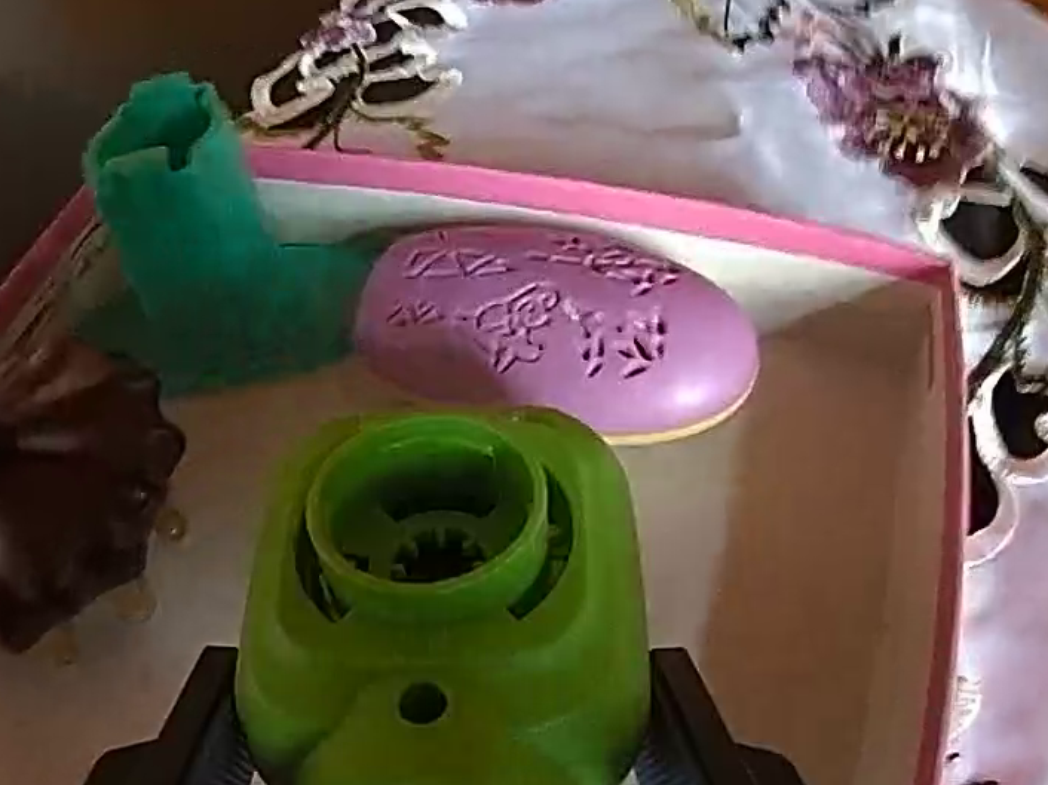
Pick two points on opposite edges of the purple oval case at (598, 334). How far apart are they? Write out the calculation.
Physical size: about 7.4 cm
Endpoints: (366, 285), (756, 368)
Size in pixels = sqrt((756 - 366)^2 + (368 - 285)^2) = 399 px
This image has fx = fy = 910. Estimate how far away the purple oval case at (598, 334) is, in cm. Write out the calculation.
Depth = focal length * physical size / size in pixels = 910 * 7.4 / 399 = 16.9 cm
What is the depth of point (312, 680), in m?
0.096
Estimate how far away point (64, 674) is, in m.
0.157
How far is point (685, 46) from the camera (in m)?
0.246
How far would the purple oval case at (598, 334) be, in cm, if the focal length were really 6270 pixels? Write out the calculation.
Depth = focal length * physical size / size in pixels = 6270 * 7.4 / 399 = 116.3 cm
